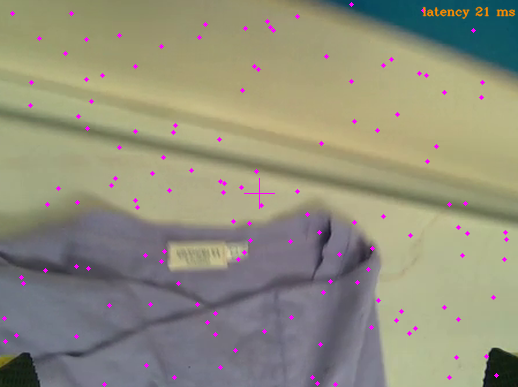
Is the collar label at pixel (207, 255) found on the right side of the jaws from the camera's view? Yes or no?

No.

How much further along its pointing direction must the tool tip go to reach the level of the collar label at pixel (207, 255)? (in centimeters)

Roughly 18.6 centimetres.

